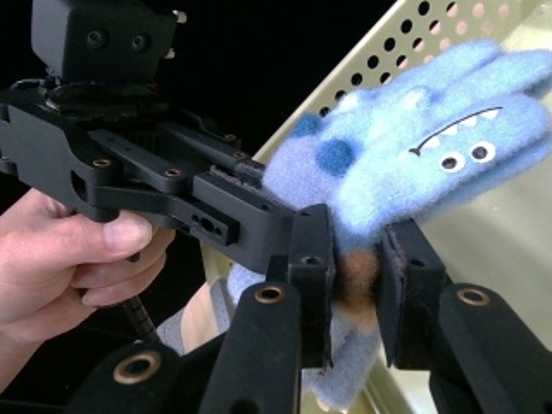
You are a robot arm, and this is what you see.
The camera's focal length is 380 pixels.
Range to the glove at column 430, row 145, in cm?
~10.8 cm
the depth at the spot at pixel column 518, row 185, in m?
~0.203 m
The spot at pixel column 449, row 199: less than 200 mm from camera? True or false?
true
